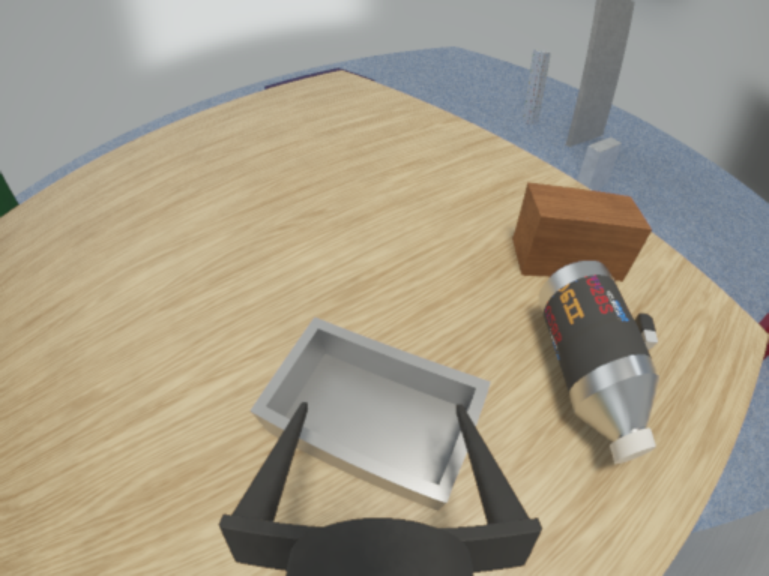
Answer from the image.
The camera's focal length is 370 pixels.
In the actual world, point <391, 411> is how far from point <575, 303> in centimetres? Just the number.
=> 15.0
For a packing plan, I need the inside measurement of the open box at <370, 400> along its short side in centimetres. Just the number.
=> 6.5
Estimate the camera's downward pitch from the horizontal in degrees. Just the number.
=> 49
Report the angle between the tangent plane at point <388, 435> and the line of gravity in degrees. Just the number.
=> 90
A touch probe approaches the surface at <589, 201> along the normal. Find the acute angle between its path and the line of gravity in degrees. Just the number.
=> 0
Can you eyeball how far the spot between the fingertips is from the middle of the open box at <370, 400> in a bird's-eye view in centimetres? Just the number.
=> 1.8
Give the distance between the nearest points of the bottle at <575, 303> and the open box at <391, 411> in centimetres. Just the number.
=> 6.1
